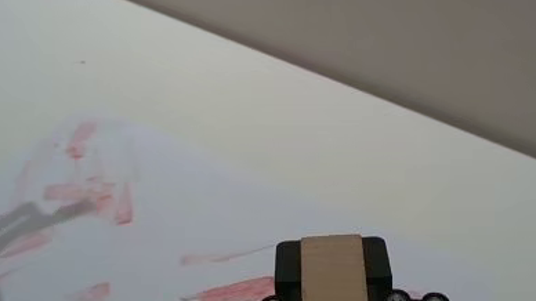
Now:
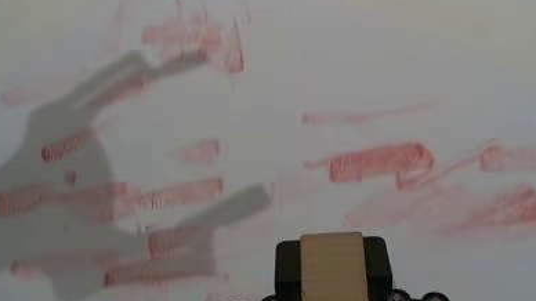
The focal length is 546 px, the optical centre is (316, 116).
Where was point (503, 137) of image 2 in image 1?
hidden
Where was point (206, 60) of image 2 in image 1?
[98, 212]
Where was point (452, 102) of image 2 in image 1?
hidden
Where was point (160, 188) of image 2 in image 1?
out of view
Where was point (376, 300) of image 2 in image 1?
on the gripper
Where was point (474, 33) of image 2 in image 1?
[315, 185]
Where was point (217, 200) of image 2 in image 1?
out of view
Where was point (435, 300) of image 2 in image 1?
on the gripper
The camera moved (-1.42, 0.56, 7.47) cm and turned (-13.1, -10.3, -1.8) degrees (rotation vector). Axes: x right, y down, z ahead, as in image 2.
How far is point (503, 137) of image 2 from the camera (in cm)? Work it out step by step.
Same point in image 1: hidden, so can't triangulate
Depth by eye ≈ 22.0 cm
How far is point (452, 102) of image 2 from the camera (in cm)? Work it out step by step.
Same point in image 1: hidden, so can't triangulate
Depth by eye ≈ 23.2 cm
